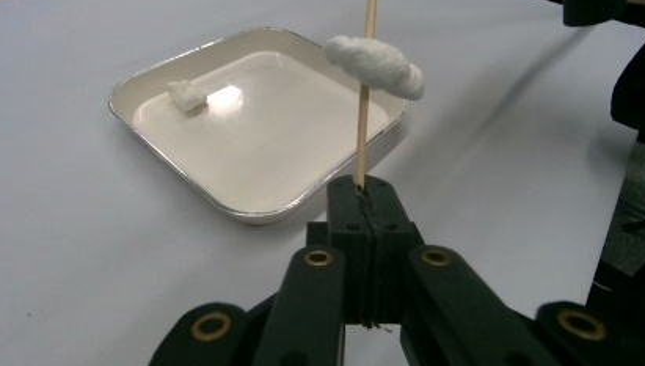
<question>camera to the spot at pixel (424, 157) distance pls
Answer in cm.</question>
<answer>21.9 cm</answer>
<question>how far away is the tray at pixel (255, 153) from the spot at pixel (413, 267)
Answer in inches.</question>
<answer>6.1 in</answer>
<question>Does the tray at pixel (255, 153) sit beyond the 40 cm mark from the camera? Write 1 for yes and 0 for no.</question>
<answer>0</answer>
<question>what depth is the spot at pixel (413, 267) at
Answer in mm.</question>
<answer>66 mm</answer>
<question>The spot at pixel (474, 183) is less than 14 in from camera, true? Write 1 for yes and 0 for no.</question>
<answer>1</answer>
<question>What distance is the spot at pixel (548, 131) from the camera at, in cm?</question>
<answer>24.9 cm</answer>
